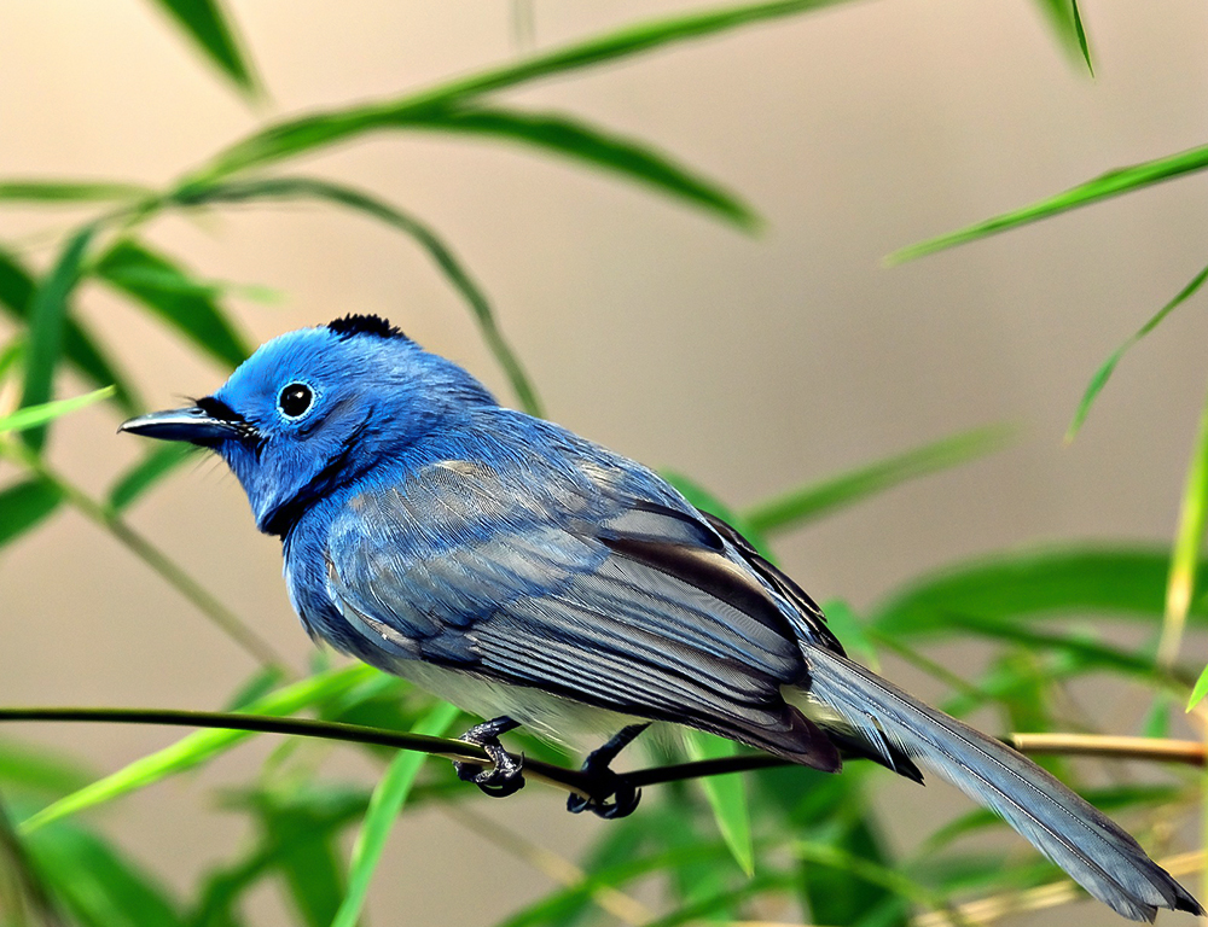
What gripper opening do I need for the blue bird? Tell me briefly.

Around 4.3 centimeters, I'd say.

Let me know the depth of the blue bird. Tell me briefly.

22.6 centimeters from the camera.

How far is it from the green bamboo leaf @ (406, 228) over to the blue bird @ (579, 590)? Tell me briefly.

Just about 8.7 centimeters.

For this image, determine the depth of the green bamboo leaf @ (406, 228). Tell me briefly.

Looks like 29.0 centimeters.

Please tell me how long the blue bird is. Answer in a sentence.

It's 14.2 centimeters long.

